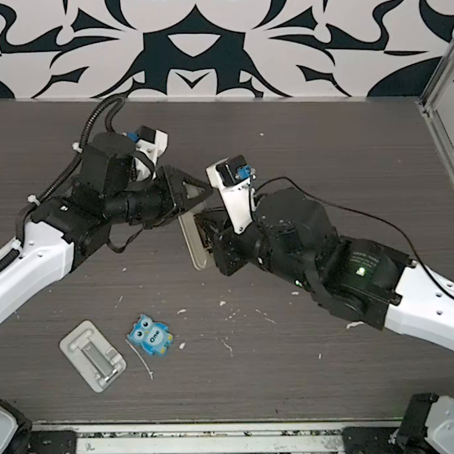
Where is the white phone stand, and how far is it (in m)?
(100, 363), 0.821 m
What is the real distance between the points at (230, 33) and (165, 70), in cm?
18.0
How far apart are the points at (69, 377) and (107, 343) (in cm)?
8.0
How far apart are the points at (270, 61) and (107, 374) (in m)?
0.768
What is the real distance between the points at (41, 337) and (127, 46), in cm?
64.4
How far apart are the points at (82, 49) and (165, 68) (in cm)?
20.0
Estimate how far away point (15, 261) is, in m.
0.524
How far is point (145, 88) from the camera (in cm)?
125.3
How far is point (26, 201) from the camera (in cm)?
63.3
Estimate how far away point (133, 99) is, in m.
1.273
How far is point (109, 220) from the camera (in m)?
0.630
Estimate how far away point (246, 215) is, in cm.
64.6
